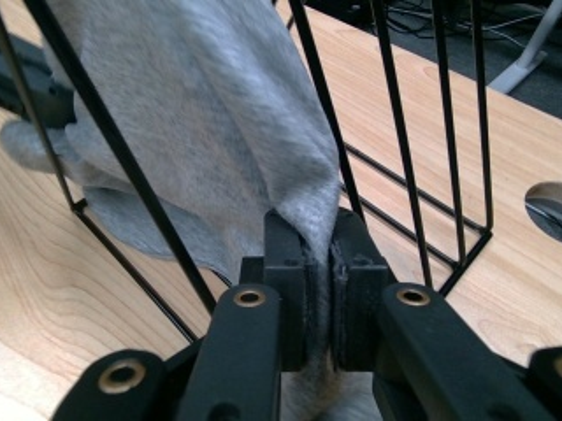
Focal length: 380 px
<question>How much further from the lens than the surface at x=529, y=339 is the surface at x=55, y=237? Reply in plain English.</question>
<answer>The distance from the camera to the surface at x=55, y=237 exceeds that to the surface at x=529, y=339 by 3.1 cm.</answer>
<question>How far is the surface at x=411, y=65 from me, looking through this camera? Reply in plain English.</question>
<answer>Relative to the camera, the surface at x=411, y=65 sits at a depth of 32.3 cm.</answer>
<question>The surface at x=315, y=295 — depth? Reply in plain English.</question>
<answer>The camera's distance to the surface at x=315, y=295 comes out to 8.5 cm.</answer>
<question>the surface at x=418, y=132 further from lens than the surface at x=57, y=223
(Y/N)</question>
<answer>Y</answer>
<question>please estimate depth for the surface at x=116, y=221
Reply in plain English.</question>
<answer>The camera sees the surface at x=116, y=221 at a depth of 22.2 cm.</answer>
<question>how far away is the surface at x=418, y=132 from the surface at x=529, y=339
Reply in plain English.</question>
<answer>The direct distance between the surface at x=529, y=339 and the surface at x=418, y=132 works out to 15.0 cm.</answer>
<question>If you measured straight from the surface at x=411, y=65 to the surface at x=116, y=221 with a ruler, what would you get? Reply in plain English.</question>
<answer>The actual distance between the surface at x=411, y=65 and the surface at x=116, y=221 is close to 26.4 cm.</answer>
